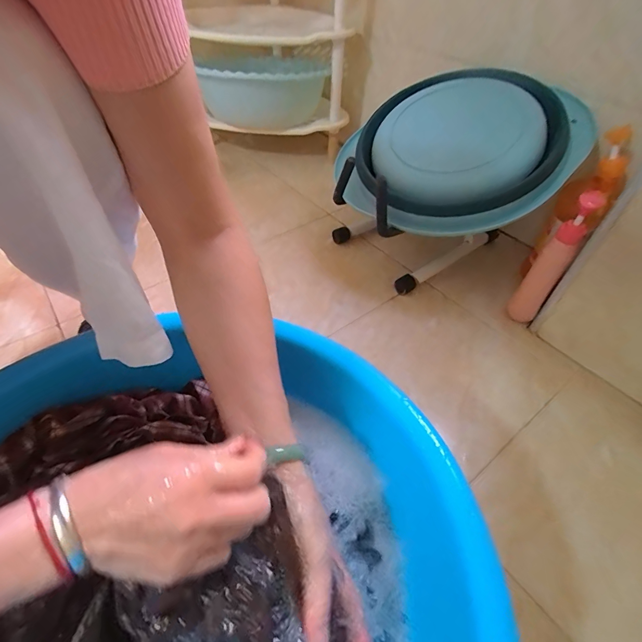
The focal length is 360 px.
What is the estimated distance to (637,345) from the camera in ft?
1.73

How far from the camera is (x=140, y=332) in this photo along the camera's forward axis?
29.1cm

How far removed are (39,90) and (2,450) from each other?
1.067 feet

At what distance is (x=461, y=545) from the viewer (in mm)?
273

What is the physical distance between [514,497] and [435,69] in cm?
79.2

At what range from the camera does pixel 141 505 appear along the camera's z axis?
219 millimetres

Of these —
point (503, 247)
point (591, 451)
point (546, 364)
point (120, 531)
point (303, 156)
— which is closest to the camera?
point (120, 531)

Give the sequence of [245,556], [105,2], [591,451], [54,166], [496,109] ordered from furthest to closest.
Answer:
[496,109], [591,451], [245,556], [54,166], [105,2]

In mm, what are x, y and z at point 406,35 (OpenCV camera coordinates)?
(183, -615, 778)

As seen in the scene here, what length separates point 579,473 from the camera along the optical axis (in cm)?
47.9

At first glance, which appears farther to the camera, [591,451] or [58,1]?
[591,451]

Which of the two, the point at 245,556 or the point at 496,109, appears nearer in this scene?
the point at 245,556

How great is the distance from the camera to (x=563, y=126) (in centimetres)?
54.2

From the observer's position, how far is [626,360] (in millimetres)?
540

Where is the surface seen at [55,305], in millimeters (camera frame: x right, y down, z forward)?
(-472, -28, 644)

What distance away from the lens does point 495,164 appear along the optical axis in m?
0.62

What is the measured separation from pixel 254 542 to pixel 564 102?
0.81 m

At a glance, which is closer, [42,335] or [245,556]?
[245,556]

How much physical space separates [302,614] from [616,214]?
0.59 meters

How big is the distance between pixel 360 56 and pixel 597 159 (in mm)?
611

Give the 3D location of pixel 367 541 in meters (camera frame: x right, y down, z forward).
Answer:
(0.047, 0.223, 0.365)

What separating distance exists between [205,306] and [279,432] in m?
0.12

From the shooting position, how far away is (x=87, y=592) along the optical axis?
0.27 meters
